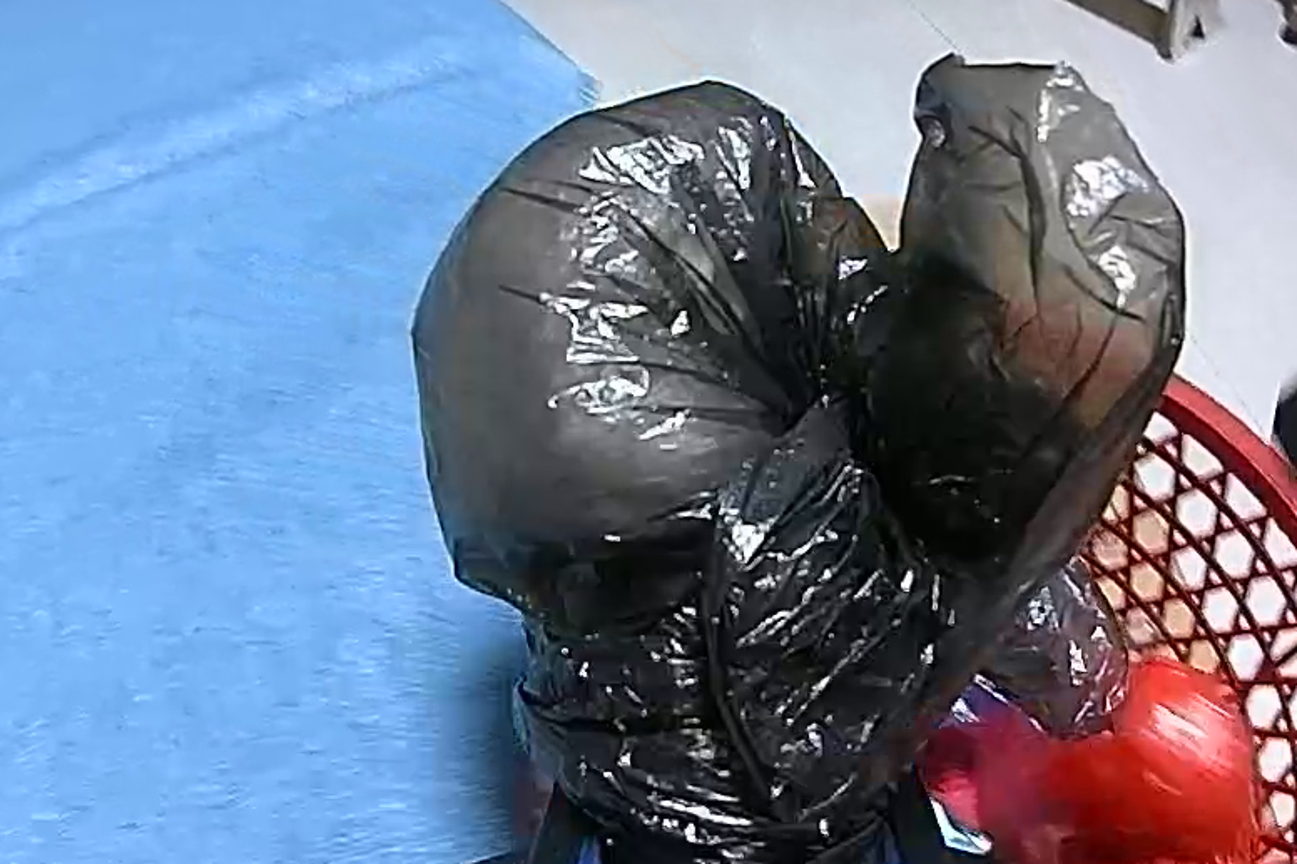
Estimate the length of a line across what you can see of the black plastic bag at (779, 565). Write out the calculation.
True size ≈ 6.0 cm
Endpoints: (425, 432), (996, 647)
Size in the image = √((996 − 425)² + (647 − 432)²) = 610 px
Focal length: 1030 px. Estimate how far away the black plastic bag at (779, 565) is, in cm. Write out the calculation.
Distance from the camera = focal length × true size ÷ size in the image = 1030 × 6.0 ÷ 610 = 10.1 cm
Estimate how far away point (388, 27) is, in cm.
31.5
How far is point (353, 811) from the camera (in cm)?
16.6
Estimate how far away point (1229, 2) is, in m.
1.507
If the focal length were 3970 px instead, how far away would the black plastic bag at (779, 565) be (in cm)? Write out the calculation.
Distance from the camera = focal length × true size ÷ size in the image = 3970 × 6.0 ÷ 610 = 39.0 cm
